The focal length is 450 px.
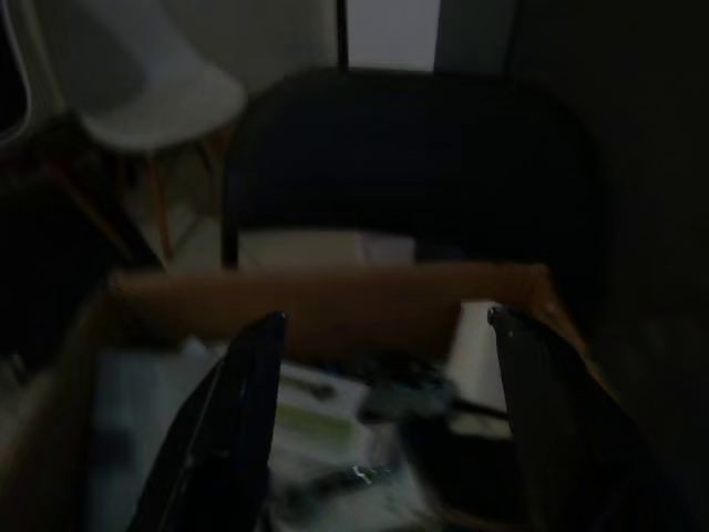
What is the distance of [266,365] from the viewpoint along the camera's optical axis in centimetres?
8.8

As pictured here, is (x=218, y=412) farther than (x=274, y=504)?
No

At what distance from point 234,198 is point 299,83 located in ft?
0.47

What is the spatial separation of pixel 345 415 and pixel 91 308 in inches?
10.01

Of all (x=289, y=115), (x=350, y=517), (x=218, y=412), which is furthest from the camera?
(x=289, y=115)

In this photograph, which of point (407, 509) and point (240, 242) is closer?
point (407, 509)

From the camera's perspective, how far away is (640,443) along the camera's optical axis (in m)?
0.07

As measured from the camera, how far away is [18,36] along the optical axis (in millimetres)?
975

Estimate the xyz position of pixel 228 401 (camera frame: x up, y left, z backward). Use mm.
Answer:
(-24, 21, -75)

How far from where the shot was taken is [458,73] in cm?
44.9

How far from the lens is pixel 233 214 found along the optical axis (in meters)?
0.50

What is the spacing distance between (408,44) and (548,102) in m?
0.16

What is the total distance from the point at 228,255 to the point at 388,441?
0.966 ft

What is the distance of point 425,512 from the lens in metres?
0.34

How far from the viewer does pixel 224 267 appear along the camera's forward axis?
550 millimetres

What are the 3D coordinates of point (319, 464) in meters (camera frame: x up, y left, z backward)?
(-0.165, 0.029, -0.355)

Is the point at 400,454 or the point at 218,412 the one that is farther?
the point at 400,454

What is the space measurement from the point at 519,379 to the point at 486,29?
496 millimetres

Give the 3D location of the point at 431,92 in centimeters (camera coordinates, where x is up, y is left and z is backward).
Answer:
(16.6, -7.7, -45.2)

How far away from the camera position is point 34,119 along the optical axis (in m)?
1.03

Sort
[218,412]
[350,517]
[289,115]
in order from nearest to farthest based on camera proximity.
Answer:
[218,412] < [350,517] < [289,115]

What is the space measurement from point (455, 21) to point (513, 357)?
45.1cm

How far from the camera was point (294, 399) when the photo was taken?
417mm
